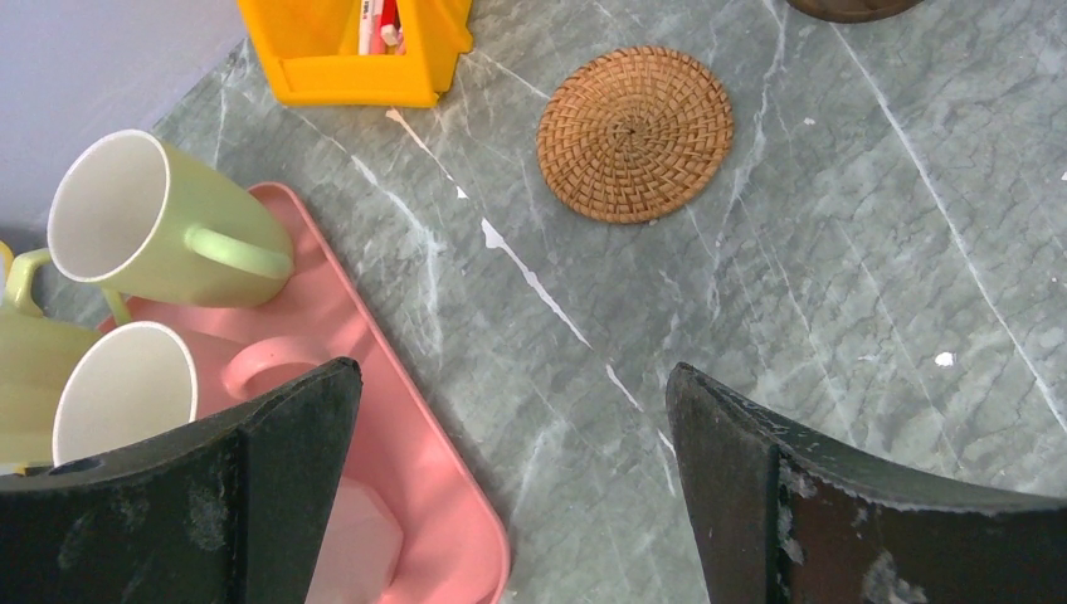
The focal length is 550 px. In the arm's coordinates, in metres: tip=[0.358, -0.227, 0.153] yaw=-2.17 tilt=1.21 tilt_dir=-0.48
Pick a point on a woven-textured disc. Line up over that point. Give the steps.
Woven-textured disc: pixel (634, 131)
Spot straight below the gripper: (599, 418)
Gap right in the picture ≈ 0.026 m
Gap up in the picture ≈ 0.153 m
Picture right, in the arm's axes = (cos(yaw), sin(yaw)) = (cos(-2.17), sin(-2.17)) = (-0.564, -0.826)
Picture up, in the arm's axes = (-sin(yaw), cos(yaw)) = (0.826, -0.564)
Move = gap right · picture right + gap up · picture up = 0.026 · (-0.564, -0.826) + 0.153 · (0.826, -0.564) = (0.112, -0.108) m
Target = tip + move = (0.358, -0.227) + (0.112, -0.108) = (0.470, -0.335) m
Length of the move = √(0.112² + (-0.108)²) = 0.156 m
Lined up to begin with (within 0.02 m)? 0.156 ≥ 0.02, so no
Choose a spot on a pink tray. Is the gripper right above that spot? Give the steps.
Pink tray: pixel (402, 459)
Spot straight below the gripper: (599, 418)
Gap right in the picture ≈ -0.108 m
Gap up in the picture ≈ -0.022 m
Picture right, in the arm's axes = (cos(yaw), sin(yaw)) = (cos(-2.17), sin(-2.17)) = (-0.564, -0.826)
Picture up, in the arm's axes = (-sin(yaw), cos(yaw)) = (0.826, -0.564)
Move = gap right · picture right + gap up · picture up = -0.108 · (-0.564, -0.826) + (-0.022) · (0.826, -0.564) = (0.043, 0.102) m
Target = tip + move = (0.358, -0.227) + (0.043, 0.102) = (0.401, -0.125) m
Length of the move = √(0.043² + 0.102²) = 0.111 m
Lined up (within 0.02 m)? 0.111 ≥ 0.02, so no
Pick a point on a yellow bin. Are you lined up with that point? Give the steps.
Yellow bin: pixel (301, 32)
Spot straight below the gripper: (599, 418)
Gap right in the picture ≈ -0.182 m
Gap up in the picture ≈ 0.246 m
Picture right, in the arm's axes = (cos(yaw), sin(yaw)) = (cos(-2.17), sin(-2.17)) = (-0.564, -0.826)
Picture up, in the arm's axes = (-sin(yaw), cos(yaw)) = (0.826, -0.564)
Move = gap right · picture right + gap up · picture up = -0.182 · (-0.564, -0.826) + 0.246 · (0.826, -0.564) = (0.306, 0.012) m
Target = tip + move = (0.358, -0.227) + (0.306, 0.012) = (0.664, -0.215) m
Length of the move = √(0.306² + 0.012²) = 0.306 m
Lined up (within 0.02 m)? 0.306 ≥ 0.02, so no
